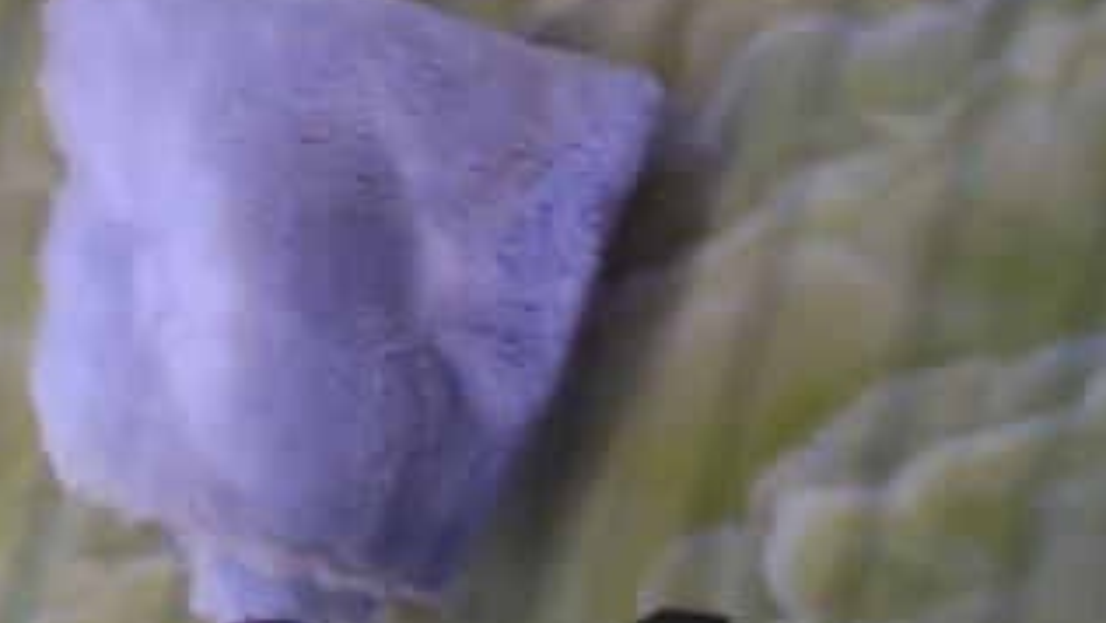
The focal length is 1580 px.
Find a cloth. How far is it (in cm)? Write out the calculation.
Position in the image: (351, 166)
Endpoints: (50, 231), (555, 385)
Apparent size = √((555 - 50)² + (385 - 231)²) = 528 px
Physical size ≈ 12.9 cm
Distance = focal length × physical size / apparent size = 1580 × 12.9 / 528 = 38.6 cm
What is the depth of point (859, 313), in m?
0.399
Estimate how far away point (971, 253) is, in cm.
39.9
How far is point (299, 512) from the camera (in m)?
0.343
